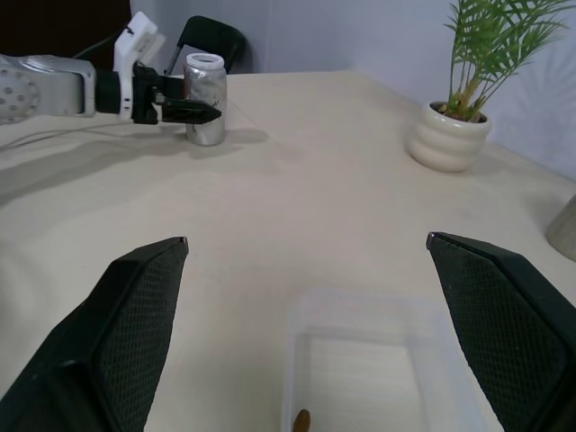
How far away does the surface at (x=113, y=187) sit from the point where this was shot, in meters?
Around 0.383 m.
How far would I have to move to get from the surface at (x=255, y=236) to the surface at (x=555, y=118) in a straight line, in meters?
Around 0.536 m.
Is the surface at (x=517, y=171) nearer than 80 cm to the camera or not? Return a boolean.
True
